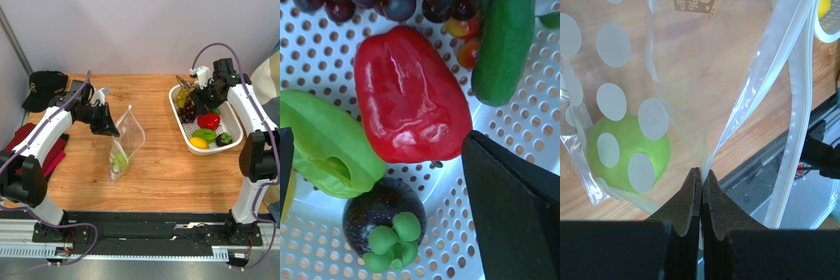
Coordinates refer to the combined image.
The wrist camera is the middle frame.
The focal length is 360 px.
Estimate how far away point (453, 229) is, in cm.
28.7
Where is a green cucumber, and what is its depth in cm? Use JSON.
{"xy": [508, 21], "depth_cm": 20.0}
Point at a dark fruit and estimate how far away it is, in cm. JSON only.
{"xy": [384, 217], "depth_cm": 25.2}
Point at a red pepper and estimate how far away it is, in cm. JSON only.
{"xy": [409, 96], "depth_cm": 21.4}
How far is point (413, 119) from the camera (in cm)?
21.4
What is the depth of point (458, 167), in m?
0.304
